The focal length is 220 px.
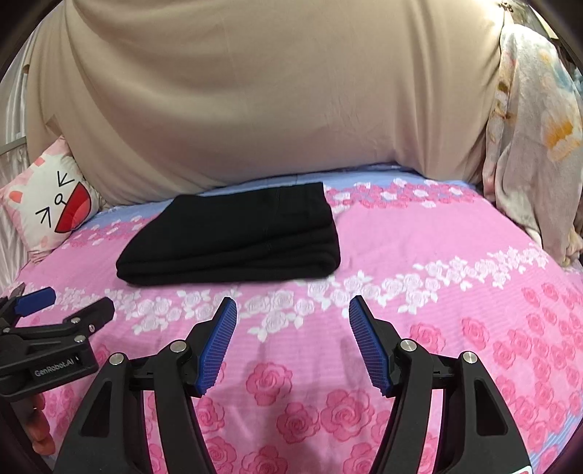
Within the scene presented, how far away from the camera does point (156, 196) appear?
1.875 feet

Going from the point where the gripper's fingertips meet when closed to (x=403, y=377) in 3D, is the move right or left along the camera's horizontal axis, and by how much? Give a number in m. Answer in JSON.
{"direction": "right", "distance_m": 0.037}

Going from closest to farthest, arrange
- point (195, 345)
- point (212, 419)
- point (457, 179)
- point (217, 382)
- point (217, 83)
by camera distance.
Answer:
point (195, 345) → point (212, 419) → point (217, 382) → point (217, 83) → point (457, 179)

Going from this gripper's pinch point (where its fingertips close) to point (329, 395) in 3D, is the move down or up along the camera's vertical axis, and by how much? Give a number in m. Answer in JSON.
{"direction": "down", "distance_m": 0.074}

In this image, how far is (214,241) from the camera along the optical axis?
0.813 ft

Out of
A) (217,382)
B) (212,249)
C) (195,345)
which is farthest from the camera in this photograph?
(212,249)

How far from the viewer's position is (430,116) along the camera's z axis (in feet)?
1.307

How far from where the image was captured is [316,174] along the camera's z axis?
55.5 centimetres

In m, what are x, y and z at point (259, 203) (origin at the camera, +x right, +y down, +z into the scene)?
(-0.051, -0.064, 0.339)

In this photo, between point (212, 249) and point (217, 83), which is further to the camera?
point (217, 83)

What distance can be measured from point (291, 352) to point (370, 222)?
256mm

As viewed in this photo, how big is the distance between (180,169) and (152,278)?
367 millimetres

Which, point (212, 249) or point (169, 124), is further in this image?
point (169, 124)

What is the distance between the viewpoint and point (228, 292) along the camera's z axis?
0.246 m

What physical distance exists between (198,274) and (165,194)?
17.57 inches

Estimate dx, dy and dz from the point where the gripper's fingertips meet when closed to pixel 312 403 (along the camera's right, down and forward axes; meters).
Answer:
(0.013, 0.078, 0.006)

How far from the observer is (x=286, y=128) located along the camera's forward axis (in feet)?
1.402

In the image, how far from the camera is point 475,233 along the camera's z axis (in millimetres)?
297

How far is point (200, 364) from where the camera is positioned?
0.224 feet

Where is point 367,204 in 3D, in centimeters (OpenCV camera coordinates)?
(14.3, -7.9, 41.4)

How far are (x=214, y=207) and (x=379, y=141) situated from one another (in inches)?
15.74

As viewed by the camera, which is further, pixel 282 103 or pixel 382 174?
pixel 382 174

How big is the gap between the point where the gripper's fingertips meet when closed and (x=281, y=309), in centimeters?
9.4

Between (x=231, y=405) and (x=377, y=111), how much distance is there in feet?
1.815

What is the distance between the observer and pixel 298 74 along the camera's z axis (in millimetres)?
350

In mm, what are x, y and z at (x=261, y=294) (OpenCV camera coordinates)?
(-34, 53, 237)

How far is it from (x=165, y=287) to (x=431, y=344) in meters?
0.308
